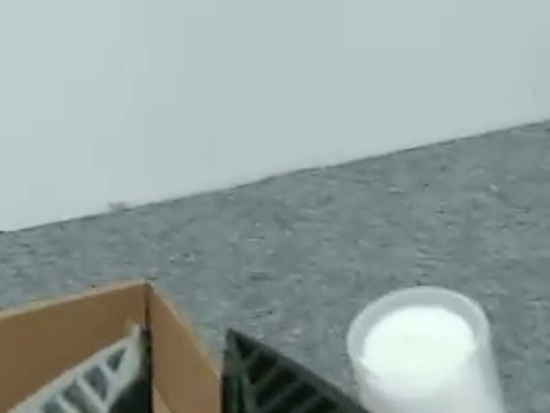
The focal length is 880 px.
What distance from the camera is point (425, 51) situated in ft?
2.215

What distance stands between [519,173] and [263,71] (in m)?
0.206

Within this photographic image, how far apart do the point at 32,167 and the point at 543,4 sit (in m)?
0.411

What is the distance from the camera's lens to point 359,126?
2.245 feet

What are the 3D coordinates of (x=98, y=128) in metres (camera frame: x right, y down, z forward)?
(-0.121, -0.054, 0.600)

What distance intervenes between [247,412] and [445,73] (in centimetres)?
61.1

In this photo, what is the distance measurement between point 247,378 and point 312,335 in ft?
1.299

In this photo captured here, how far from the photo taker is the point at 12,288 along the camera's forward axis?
0.539 meters

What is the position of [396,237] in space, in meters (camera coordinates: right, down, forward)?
(0.081, 0.021, 0.593)

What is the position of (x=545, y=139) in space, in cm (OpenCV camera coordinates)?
(21.3, -5.3, 70.5)

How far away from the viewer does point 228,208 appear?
61.7 centimetres

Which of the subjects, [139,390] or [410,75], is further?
[410,75]

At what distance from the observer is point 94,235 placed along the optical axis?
1.921 ft

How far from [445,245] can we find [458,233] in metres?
0.017

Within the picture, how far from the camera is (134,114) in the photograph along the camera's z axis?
606 millimetres

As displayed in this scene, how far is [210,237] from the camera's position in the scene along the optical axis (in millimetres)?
586

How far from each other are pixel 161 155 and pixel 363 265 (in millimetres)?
168

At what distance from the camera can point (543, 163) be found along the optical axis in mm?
677

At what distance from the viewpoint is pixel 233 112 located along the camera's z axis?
63.5 cm

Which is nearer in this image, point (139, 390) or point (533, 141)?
point (139, 390)
